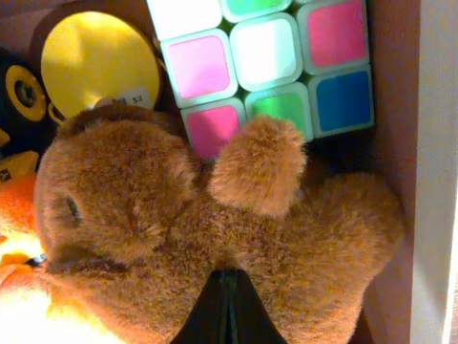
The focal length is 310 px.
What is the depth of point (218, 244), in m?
0.085
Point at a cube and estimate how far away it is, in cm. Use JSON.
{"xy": [265, 44], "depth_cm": 8.4}
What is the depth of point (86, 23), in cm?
12.3
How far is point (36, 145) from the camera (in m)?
0.130
